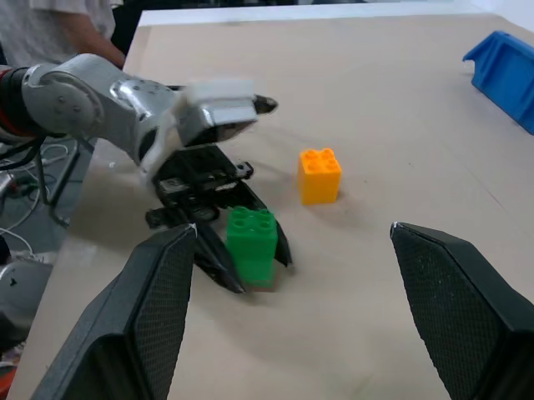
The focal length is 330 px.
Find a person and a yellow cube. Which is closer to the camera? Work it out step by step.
Person: at (51, 26), depth: about 88.7 cm
Yellow cube: at (320, 176), depth: about 26.6 cm
Depths: 26.6 < 88.7
Answer: yellow cube
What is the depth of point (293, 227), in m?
0.264
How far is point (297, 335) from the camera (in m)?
0.198
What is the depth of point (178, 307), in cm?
8.1
